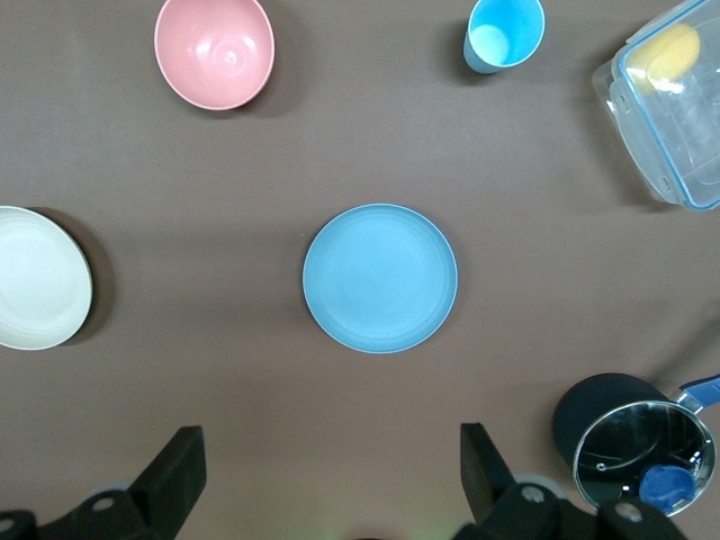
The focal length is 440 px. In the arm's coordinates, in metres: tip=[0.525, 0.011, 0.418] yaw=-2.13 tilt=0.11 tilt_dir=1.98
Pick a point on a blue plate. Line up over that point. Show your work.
Blue plate: at (380, 269)
Spot straight below the gripper: (371, 250)
Offset right in the image ≈ 0.012 m
Offset up in the image ≈ -0.024 m
Image right, in the arm's axes = (cos(yaw), sin(yaw)) = (cos(-2.13), sin(-2.13)) = (-0.531, -0.848)
Image up, in the arm's axes = (-sin(yaw), cos(yaw)) = (0.848, -0.531)
Move = offset right × image right + offset up × image up = 0.012 × (-0.531, -0.848) + (-0.024) × (0.848, -0.531) = (-0.027, 0.003) m
Goal = tip + move = (0.525, 0.011) + (-0.027, 0.003) = (0.498, 0.014) m
Length of the move = √((-0.027)² + 0.003²) = 0.027 m
Lined up to begin with (within 0.02 m)? 0.027 ≥ 0.02, so no
